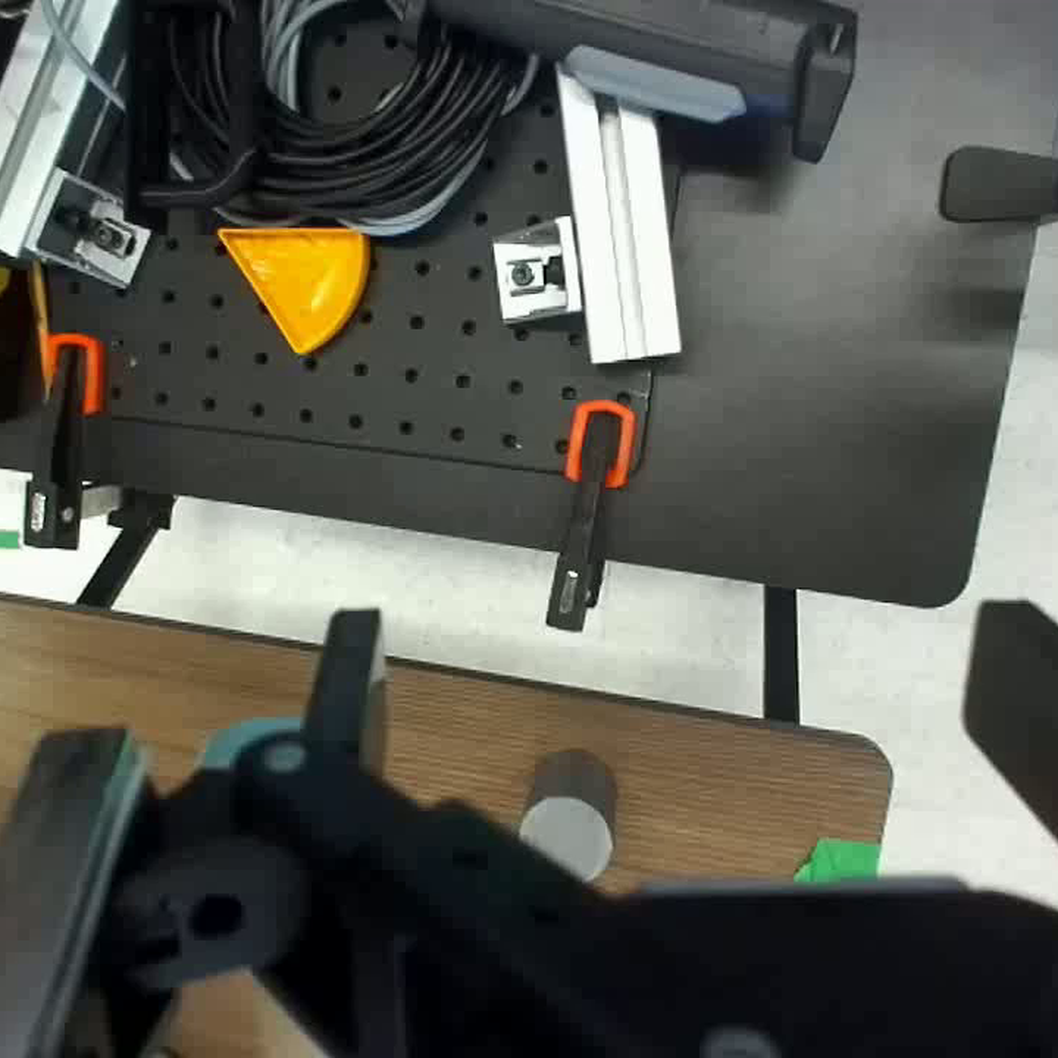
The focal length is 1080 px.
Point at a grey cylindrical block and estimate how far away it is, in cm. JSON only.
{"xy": [569, 825], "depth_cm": 49.0}
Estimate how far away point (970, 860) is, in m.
1.209
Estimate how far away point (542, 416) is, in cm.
52.2
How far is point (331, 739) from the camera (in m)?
0.118
